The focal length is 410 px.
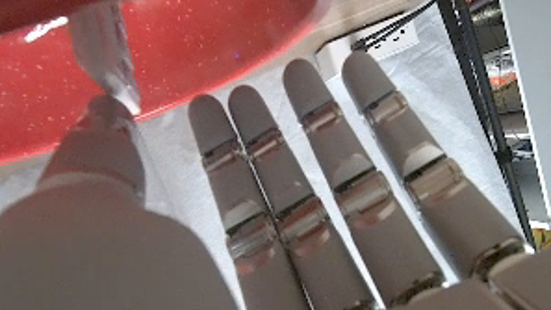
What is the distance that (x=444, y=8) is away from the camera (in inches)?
28.85

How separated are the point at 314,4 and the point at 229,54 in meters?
0.074

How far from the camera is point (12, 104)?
0.199m

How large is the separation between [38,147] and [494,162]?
30.10 inches

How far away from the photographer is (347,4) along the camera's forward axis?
46.3 centimetres

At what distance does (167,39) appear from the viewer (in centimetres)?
22.0

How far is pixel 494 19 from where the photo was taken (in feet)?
5.467

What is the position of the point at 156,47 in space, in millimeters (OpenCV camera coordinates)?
(-60, -49, 222)

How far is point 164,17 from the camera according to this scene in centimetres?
21.5

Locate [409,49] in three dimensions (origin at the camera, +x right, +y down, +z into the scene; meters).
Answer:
(0.229, -0.161, 0.723)

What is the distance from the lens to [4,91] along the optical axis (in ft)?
0.641

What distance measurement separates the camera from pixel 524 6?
5.278 ft

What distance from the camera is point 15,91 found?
20.0 cm

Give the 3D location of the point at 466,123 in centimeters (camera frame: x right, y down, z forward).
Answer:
(34.6, -4.9, 74.8)
